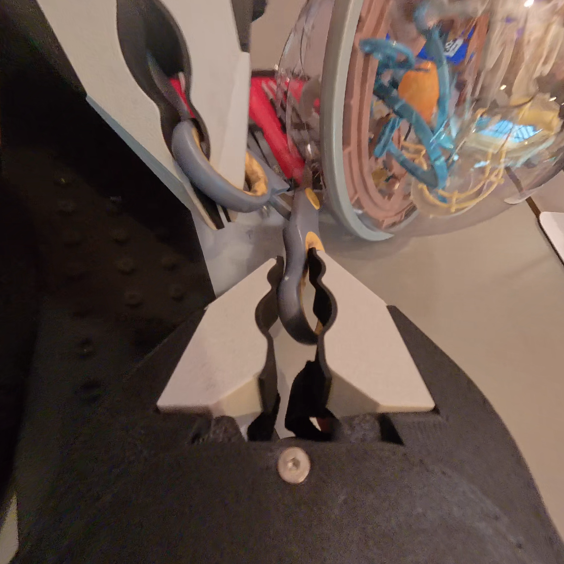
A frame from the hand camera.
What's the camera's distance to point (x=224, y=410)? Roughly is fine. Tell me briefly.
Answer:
Depth: 7 cm.
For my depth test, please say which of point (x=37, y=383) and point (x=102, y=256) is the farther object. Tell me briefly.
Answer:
Point (x=102, y=256) sits farther back.
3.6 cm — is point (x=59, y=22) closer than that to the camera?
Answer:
no
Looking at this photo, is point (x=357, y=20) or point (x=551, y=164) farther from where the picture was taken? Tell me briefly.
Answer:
The more distant is point (x=551, y=164).
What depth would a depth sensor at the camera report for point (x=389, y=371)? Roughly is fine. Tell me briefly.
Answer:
I'd estimate 7 cm.
